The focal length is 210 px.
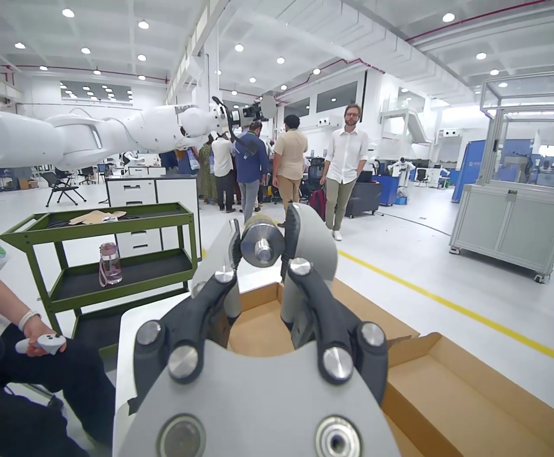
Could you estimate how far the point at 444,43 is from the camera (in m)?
3.553

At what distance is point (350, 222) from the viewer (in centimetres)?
352.0

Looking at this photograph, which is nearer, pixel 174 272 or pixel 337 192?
pixel 174 272

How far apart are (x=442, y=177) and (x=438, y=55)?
3.222 metres

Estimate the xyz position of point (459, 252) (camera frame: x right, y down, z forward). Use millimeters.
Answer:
(2298, 396, 2333)

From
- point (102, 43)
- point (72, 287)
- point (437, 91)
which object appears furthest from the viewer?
point (437, 91)

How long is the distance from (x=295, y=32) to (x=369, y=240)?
401.7 cm

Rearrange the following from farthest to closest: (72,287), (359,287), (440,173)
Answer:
(440,173)
(359,287)
(72,287)

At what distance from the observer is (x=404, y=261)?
218.5 centimetres

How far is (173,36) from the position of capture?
4.578m

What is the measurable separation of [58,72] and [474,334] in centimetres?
960.6

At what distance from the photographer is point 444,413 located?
30.4 centimetres

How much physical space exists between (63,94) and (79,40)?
2.085 meters

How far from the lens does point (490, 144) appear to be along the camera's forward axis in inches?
78.67

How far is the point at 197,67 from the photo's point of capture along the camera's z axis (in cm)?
475.3

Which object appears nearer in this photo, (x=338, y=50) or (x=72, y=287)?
(x=72, y=287)

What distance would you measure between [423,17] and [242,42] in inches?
144.29

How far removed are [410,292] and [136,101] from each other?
8.274 metres

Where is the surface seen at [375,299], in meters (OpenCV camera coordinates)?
(0.849, 0.629, 1.595)

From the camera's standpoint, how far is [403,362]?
411mm

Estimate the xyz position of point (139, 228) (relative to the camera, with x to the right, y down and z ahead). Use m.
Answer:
(-0.570, 0.037, 0.917)

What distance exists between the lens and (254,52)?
16.595 ft

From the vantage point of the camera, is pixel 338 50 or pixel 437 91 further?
pixel 437 91
